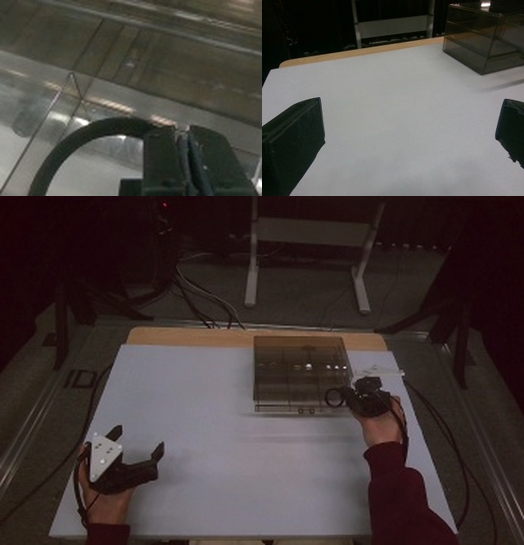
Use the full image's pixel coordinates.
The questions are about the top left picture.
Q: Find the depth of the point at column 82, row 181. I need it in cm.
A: 21.0 centimetres
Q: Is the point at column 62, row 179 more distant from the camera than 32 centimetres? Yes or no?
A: no
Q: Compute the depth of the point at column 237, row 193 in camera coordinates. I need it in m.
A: 0.074 metres
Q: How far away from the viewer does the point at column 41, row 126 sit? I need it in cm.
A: 22.8 centimetres
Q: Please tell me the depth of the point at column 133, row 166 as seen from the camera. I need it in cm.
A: 21.3 centimetres
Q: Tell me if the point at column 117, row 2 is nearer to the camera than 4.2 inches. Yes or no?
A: no
